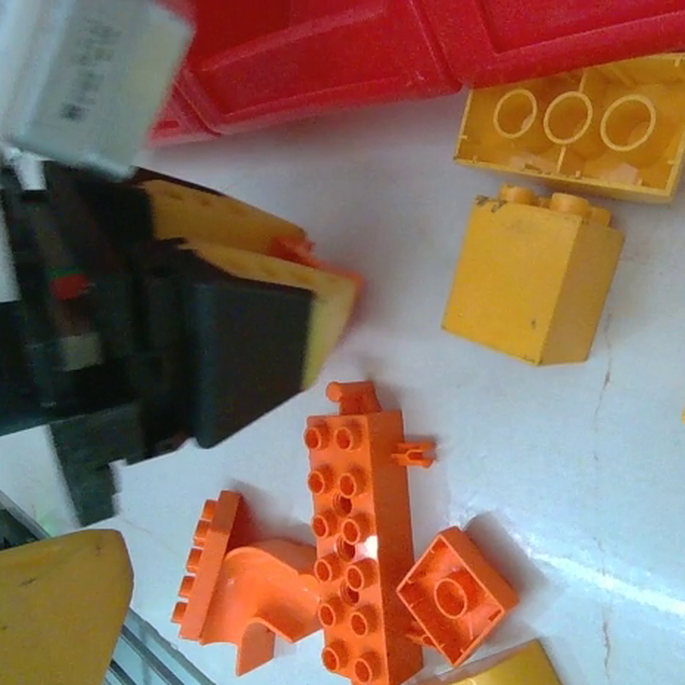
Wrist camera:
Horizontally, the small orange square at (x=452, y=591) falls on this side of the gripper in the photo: right
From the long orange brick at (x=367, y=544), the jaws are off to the right as seen in the photo.
